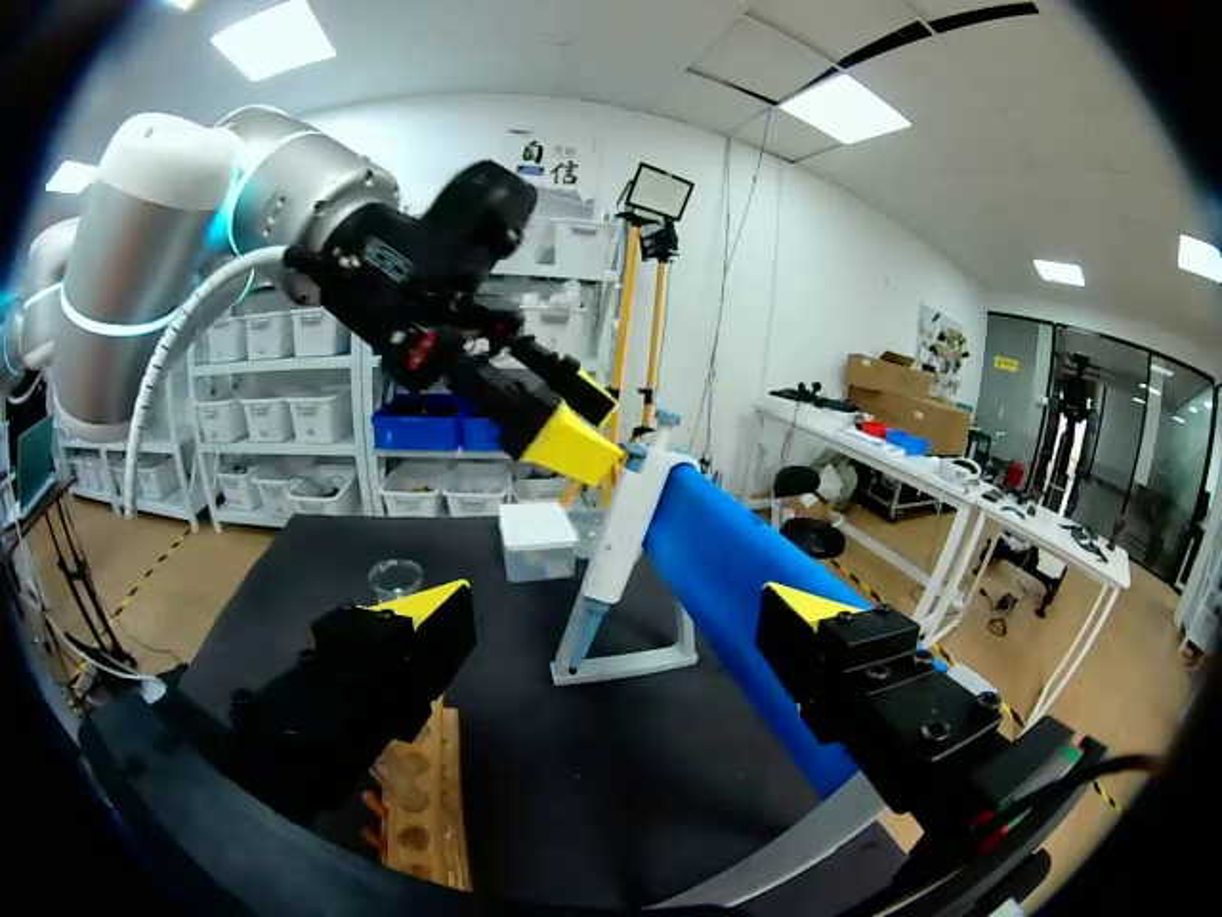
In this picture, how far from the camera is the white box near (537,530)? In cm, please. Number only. 56.7
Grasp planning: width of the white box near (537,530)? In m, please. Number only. 0.104
